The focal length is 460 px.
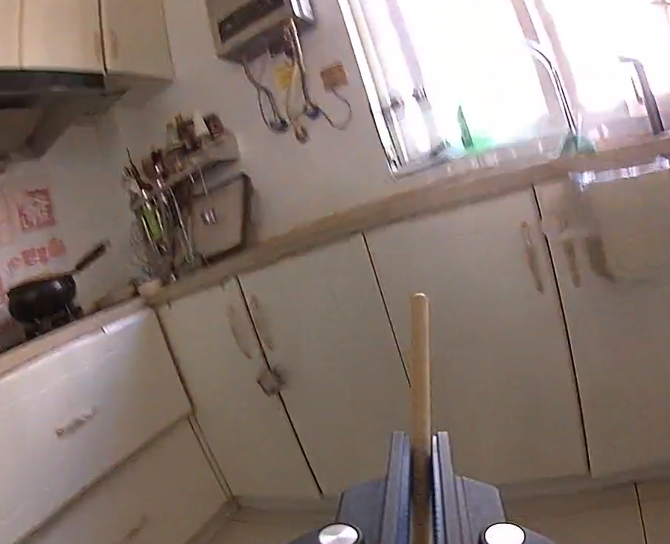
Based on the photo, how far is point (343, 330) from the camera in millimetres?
1042

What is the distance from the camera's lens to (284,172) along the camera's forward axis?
1633mm

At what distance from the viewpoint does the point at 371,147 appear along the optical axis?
4.902ft

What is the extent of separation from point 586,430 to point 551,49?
1.157 m

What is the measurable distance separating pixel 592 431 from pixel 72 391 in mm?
1221

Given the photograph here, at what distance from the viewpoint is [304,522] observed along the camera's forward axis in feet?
3.918

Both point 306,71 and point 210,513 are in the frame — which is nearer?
point 210,513

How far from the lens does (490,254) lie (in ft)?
2.839

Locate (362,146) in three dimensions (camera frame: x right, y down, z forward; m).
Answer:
(0.083, -0.424, 1.503)

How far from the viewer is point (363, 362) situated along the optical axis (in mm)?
1037

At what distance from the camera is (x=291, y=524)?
120.2cm

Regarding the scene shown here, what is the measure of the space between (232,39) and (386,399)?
130.1 centimetres

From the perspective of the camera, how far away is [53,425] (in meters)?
0.895

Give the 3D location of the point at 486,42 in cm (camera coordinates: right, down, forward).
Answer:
(45.7, -77.6, 132.3)

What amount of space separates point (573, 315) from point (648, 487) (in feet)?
1.567

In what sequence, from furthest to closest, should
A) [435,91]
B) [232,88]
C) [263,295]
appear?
1. [232,88]
2. [435,91]
3. [263,295]

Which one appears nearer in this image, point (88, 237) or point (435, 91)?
point (435, 91)

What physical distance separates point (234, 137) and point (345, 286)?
965 millimetres

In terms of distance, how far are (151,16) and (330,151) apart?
110.6cm

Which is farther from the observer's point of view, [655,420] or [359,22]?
[359,22]

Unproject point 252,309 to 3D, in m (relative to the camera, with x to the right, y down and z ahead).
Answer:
(-0.208, 0.091, 1.141)

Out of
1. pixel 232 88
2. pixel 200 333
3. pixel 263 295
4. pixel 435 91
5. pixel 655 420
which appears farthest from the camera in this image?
pixel 232 88

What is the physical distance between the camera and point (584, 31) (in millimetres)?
1172
